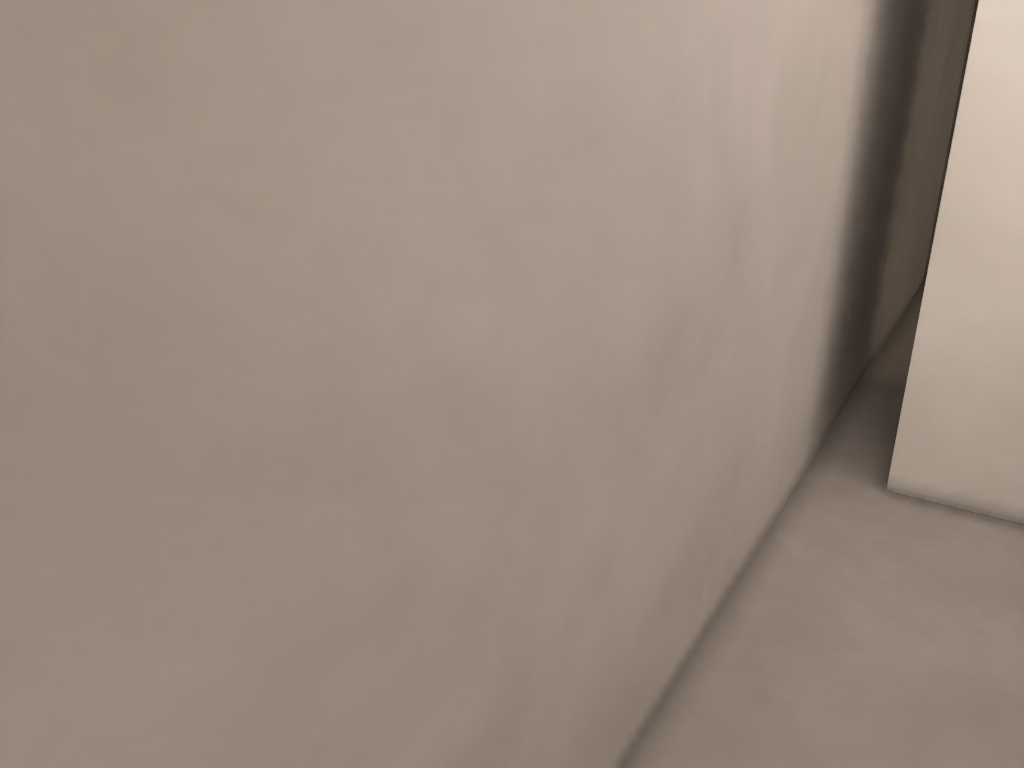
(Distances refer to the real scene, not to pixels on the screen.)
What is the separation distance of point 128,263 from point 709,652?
3.219 ft

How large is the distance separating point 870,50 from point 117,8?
51.62 inches

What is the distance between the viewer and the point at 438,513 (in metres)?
0.474

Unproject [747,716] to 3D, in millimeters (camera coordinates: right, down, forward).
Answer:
(299, 423, 951)

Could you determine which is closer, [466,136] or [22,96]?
[22,96]

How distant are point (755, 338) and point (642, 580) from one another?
38.3 cm

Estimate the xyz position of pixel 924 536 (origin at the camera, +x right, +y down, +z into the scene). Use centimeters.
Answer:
(71.2, 26.3, 129.2)

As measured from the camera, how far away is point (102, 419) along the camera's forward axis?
0.281 metres

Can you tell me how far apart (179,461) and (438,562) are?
0.213 metres

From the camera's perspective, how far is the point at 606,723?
2.678ft

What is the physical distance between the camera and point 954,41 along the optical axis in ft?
7.048

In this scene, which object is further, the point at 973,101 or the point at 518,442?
the point at 973,101

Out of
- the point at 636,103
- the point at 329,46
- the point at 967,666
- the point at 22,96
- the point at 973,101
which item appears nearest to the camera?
the point at 22,96

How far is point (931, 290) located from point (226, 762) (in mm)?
1286

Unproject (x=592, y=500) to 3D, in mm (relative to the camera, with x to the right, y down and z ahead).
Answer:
(72, 104, 669)

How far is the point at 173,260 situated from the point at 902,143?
6.037ft

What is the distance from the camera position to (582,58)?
0.510 m

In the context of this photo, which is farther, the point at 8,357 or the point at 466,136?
the point at 466,136

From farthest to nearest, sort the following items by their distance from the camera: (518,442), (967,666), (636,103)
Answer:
(967,666)
(636,103)
(518,442)

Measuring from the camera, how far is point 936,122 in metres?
2.169

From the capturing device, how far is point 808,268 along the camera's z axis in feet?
3.902

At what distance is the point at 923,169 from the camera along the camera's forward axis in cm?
213.4

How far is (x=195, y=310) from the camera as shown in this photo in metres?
0.304
